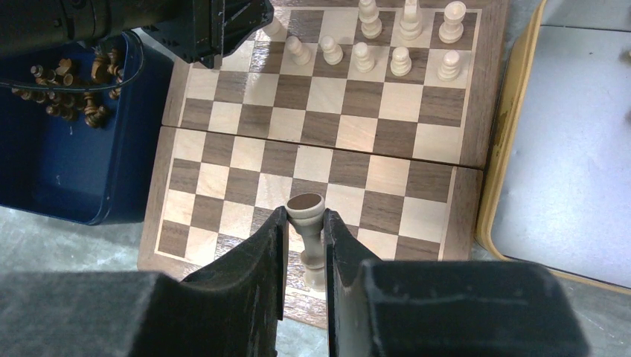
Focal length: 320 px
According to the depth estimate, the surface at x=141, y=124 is 309 mm from the camera.
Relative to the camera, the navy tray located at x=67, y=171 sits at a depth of 374 mm.
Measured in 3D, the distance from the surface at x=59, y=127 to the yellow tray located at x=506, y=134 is 471 mm.
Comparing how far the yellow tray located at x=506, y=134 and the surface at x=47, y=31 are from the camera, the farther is the yellow tray located at x=506, y=134.
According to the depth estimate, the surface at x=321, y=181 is 266 mm from the camera.
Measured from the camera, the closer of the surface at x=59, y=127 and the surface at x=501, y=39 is the surface at x=501, y=39.
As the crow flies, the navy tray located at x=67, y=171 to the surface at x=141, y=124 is 148 mm.
